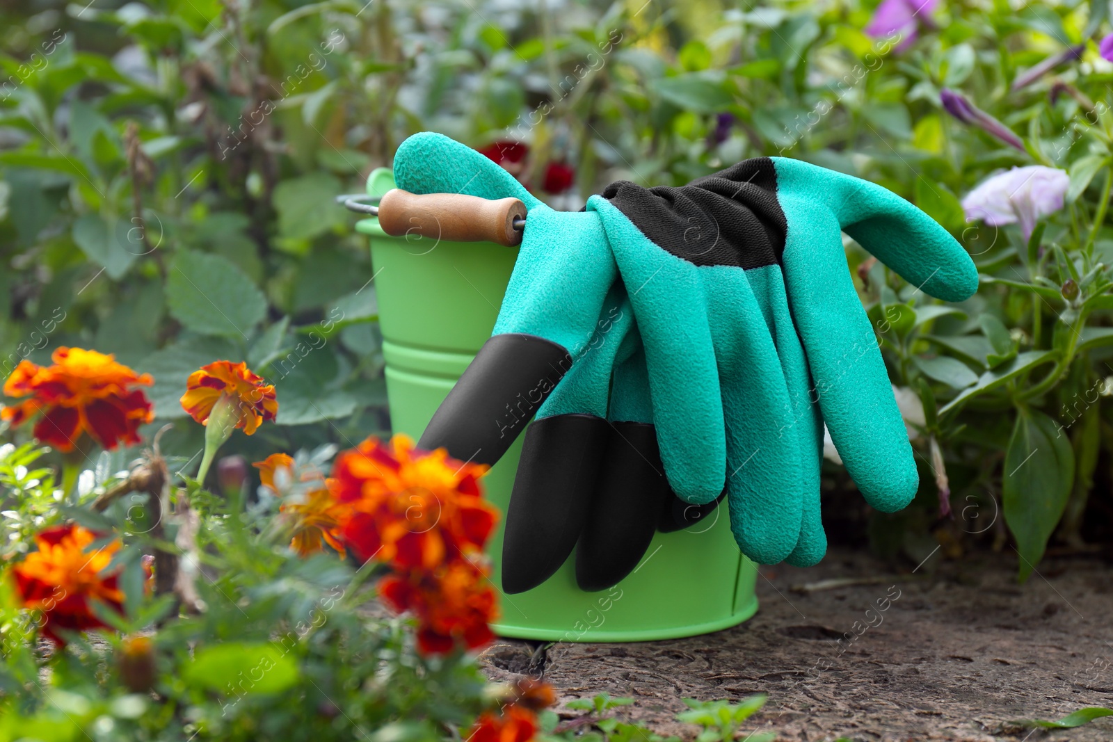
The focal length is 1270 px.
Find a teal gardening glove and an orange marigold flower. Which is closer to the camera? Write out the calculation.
Teal gardening glove: pixel (717, 348), depth ≈ 48.5 cm
Orange marigold flower: pixel (411, 504), depth ≈ 36.1 cm
Depths: 36.1 < 48.5
Answer: orange marigold flower
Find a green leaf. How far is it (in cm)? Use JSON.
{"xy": [1035, 484], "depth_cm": 58.0}
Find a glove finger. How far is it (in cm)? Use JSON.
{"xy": [846, 359], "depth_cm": 49.7}
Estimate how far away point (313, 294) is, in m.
0.750
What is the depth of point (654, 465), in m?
0.488
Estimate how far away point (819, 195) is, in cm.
51.2
